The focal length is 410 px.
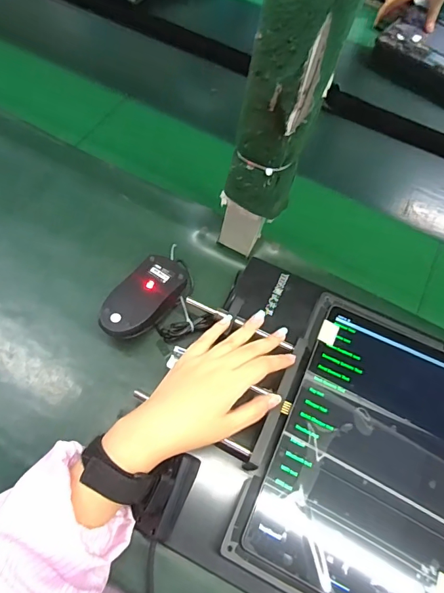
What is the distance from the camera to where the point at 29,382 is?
412mm

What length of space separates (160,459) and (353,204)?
43.3cm

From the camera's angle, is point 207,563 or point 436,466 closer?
point 207,563

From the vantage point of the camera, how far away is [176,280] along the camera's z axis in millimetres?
454

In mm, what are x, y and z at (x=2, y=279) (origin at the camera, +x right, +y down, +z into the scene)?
(-255, -19, 454)

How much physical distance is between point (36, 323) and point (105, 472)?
207mm

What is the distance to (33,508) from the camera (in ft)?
0.960

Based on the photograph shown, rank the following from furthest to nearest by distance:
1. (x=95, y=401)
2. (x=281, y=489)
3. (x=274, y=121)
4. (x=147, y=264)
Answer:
(x=147, y=264), (x=95, y=401), (x=281, y=489), (x=274, y=121)

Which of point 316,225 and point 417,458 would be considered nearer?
point 417,458

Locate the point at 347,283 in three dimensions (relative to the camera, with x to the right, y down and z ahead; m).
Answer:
(0.150, -0.015, 0.516)

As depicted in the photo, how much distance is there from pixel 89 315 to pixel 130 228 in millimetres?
130

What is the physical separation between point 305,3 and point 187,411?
0.982ft

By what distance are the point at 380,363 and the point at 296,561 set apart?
0.202m

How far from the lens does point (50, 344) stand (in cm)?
43.3

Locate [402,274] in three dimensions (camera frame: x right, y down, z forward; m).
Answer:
(0.226, -0.027, 0.545)

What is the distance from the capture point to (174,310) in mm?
468

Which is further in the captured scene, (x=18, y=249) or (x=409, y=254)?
(x=409, y=254)

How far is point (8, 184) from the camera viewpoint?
509 mm

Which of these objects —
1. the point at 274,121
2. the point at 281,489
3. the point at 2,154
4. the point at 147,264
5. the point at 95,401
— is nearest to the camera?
the point at 274,121

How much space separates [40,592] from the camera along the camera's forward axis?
0.948 ft

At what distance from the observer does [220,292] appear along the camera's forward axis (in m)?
0.517

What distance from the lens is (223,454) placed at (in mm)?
401

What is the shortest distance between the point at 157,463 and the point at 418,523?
0.762 ft
